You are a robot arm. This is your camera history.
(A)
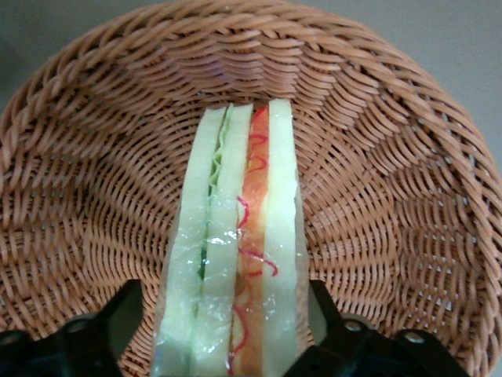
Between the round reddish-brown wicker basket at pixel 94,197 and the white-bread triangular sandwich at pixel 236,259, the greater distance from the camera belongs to the round reddish-brown wicker basket.
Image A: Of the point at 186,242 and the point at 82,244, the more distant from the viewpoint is the point at 82,244.
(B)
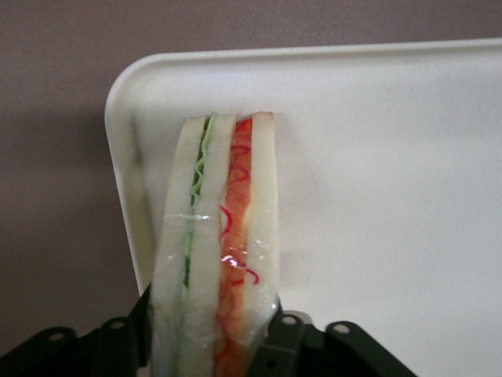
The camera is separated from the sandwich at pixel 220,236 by 12.4 cm.
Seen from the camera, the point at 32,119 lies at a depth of 16.5 cm.
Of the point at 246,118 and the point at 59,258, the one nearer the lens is the point at 246,118.
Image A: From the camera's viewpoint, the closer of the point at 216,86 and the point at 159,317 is the point at 159,317.
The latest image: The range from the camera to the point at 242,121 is 16.4 cm.
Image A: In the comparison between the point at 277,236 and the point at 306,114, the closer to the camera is the point at 277,236.
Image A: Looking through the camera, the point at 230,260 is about 11.2 cm away.
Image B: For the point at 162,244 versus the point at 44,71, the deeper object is the point at 44,71.
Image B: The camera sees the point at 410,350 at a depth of 22.8 cm.
